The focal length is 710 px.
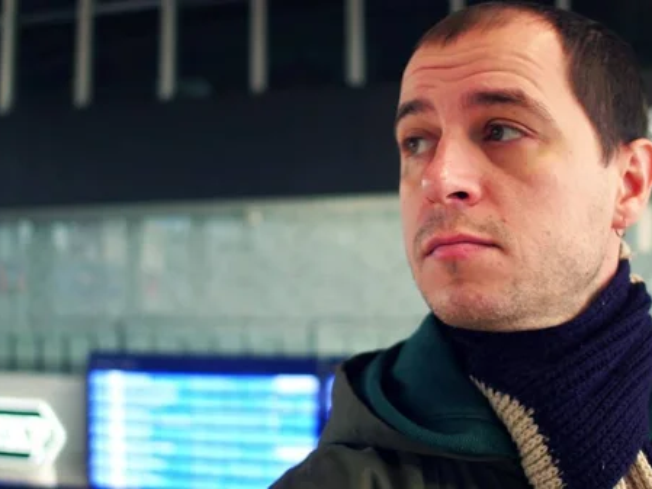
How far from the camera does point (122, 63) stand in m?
8.26

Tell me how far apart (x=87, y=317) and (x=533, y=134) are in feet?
26.8

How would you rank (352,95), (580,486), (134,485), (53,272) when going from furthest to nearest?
(53,272)
(352,95)
(134,485)
(580,486)

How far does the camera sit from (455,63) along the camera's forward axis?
106 cm

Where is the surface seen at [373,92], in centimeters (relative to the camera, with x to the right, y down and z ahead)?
(45, -143, 669)

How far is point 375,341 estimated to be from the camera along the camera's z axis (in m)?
6.56

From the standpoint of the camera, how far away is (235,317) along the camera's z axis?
7.88 metres

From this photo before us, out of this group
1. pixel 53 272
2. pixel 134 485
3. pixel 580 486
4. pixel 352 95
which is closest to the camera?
pixel 580 486

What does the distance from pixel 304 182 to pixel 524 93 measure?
5955 millimetres

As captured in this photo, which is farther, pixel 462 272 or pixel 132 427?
pixel 132 427

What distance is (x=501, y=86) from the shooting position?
1.03 m

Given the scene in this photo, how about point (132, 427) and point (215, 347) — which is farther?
point (215, 347)

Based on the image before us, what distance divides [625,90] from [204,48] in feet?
24.3

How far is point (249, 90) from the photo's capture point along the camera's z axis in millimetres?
7175

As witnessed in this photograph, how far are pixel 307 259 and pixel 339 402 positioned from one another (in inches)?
265

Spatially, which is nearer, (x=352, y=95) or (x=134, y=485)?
(x=134, y=485)

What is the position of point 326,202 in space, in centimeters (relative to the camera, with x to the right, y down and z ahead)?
(0, -42, 705)

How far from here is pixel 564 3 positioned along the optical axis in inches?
281

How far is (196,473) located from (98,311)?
13.4 ft

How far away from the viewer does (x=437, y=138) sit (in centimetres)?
109

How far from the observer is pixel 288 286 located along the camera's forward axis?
7.92 m

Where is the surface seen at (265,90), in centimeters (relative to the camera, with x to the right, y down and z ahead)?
(-60, -153, 708)

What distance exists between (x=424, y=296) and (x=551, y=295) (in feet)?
0.60
